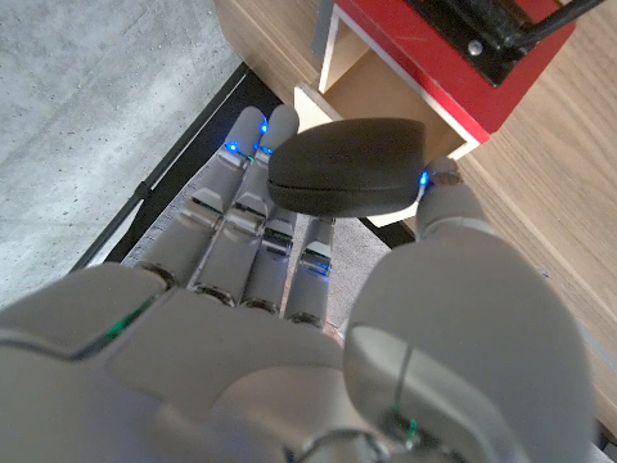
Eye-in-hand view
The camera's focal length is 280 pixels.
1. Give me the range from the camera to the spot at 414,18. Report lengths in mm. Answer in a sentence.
The camera is separated from the spot at 414,18 by 147 mm.
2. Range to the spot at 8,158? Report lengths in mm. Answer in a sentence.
The spot at 8,158 lies at roughly 411 mm from the camera.
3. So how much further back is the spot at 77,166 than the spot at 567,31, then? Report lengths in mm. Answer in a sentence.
The depth of the spot at 77,166 exceeds that of the spot at 567,31 by 380 mm.
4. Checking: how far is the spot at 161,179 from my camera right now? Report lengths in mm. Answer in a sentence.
The spot at 161,179 lies at roughly 610 mm from the camera.
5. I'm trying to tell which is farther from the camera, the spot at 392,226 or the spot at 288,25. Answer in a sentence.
In terms of distance to the camera, between the spot at 392,226 and the spot at 288,25 the larger belongs to the spot at 392,226.
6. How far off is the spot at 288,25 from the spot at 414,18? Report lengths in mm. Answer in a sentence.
From the spot at 414,18 to the spot at 288,25 it is 309 mm.
